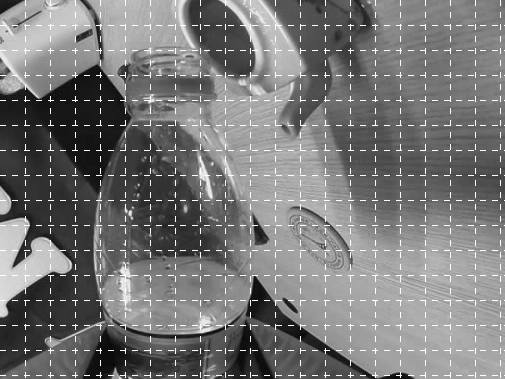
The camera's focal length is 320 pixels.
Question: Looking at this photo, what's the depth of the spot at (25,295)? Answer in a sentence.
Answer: The spot at (25,295) lies at roughly 49.3 centimeters from the camera.

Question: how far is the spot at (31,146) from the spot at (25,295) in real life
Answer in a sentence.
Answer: The 3D distance between the spot at (25,295) and the spot at (31,146) comes to 36.1 centimeters.

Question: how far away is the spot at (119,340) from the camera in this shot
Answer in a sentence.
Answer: The spot at (119,340) has a depth from the camera of 9.9 centimeters.

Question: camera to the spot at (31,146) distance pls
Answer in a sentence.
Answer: The distance between the lens and the spot at (31,146) is 48.2 centimeters.

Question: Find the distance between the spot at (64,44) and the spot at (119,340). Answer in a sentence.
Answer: Measured in 3D, the distance from the spot at (64,44) to the spot at (119,340) is 42.1 centimeters.

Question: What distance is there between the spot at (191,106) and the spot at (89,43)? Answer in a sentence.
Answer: The spot at (191,106) and the spot at (89,43) are 40.6 centimeters apart.

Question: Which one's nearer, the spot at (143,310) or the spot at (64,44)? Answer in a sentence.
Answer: Between the spot at (143,310) and the spot at (64,44), the lens is nearest to the spot at (143,310).

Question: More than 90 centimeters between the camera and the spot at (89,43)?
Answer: no

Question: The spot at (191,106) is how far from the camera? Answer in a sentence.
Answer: The spot at (191,106) lies at roughly 10.2 centimeters from the camera.

